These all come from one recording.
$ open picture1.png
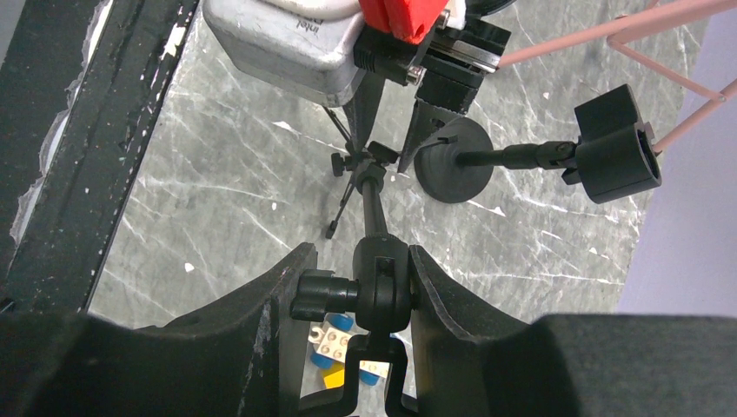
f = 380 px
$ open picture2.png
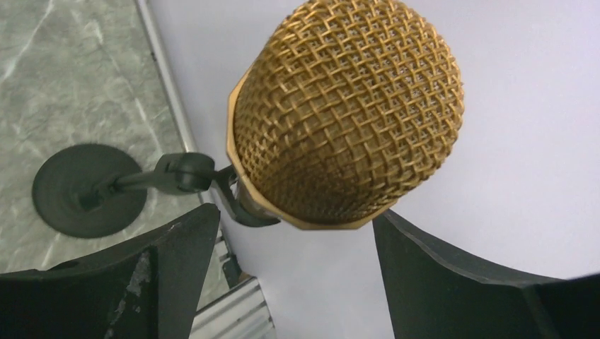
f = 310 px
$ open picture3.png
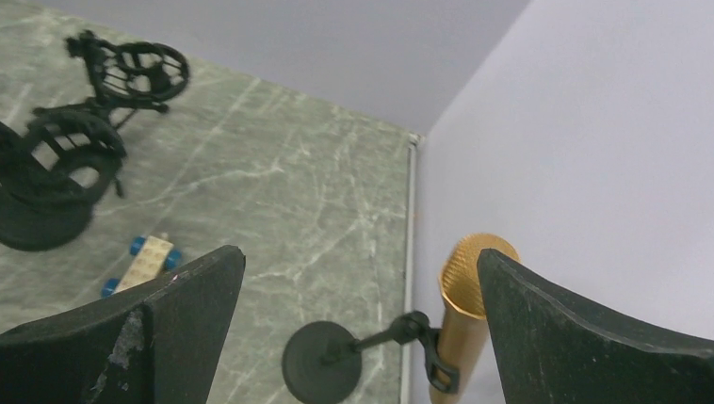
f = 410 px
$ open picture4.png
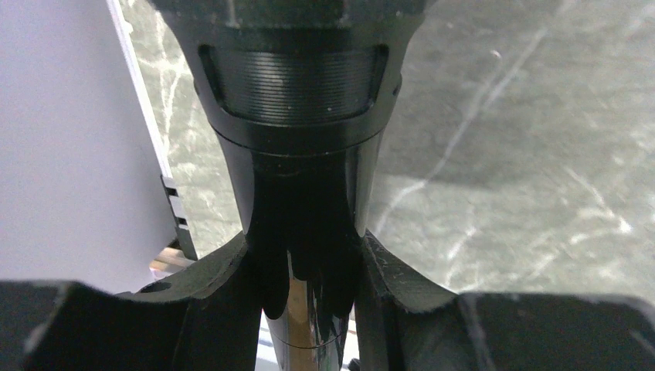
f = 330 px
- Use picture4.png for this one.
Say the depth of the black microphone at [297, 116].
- The camera is 6.1 centimetres from the black microphone at [297, 116].
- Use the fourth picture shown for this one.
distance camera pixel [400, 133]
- I'd say 16.5 centimetres.
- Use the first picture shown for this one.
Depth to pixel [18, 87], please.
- Its depth is about 32.4 centimetres.
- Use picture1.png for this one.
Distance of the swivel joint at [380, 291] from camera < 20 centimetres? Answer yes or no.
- Yes
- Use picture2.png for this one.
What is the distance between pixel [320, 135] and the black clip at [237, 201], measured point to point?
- It comes to 11.5 centimetres.
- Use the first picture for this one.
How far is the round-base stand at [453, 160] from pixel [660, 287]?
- About 40.3 centimetres, straight-line.
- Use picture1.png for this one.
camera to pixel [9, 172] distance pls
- It's roughly 32.7 centimetres from the lens.
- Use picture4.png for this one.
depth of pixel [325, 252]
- That's 9.2 centimetres.
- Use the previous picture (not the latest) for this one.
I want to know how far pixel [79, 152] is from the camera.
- Roughly 43.3 centimetres.
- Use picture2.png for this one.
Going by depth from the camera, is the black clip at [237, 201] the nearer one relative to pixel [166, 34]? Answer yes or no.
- Yes
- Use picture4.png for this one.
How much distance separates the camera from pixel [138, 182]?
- About 25.9 centimetres from the camera.
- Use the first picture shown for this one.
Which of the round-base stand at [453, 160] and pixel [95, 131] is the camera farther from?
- Probably the round-base stand at [453, 160].
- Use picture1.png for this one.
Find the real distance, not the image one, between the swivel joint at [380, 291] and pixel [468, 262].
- approx 41.2 centimetres
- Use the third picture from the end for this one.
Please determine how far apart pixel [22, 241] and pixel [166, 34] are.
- Just about 32.8 centimetres.
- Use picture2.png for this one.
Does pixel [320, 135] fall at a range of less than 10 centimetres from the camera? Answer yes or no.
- Yes
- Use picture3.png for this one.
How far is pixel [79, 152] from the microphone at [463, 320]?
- Straight line: 41.7 centimetres.
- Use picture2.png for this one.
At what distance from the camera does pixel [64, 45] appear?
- Around 37.4 centimetres.
